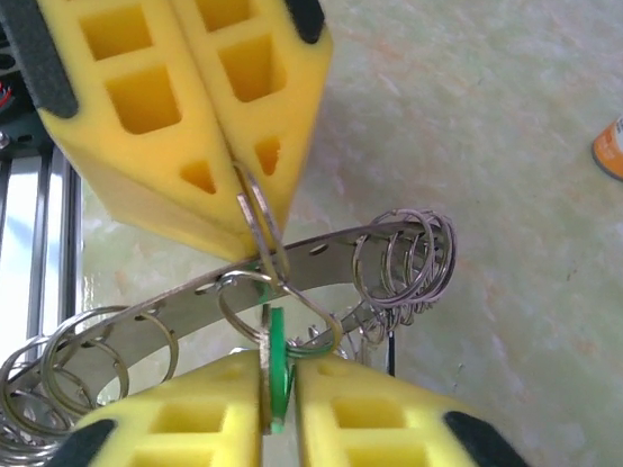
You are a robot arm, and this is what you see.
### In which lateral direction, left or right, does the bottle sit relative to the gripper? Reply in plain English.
Right, judging by the image.

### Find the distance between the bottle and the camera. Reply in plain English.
Around 14 inches.

